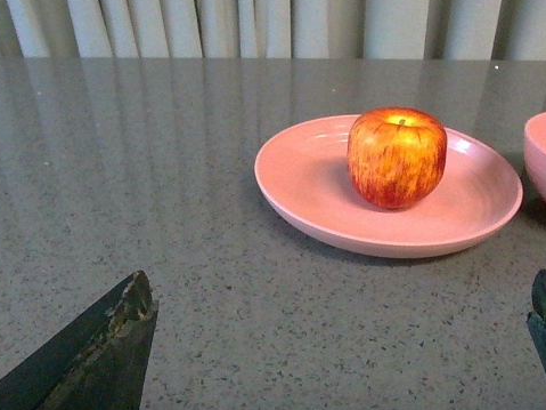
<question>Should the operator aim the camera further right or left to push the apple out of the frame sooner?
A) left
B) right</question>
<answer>A) left</answer>
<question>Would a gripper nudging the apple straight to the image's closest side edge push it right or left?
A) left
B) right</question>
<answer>B) right</answer>
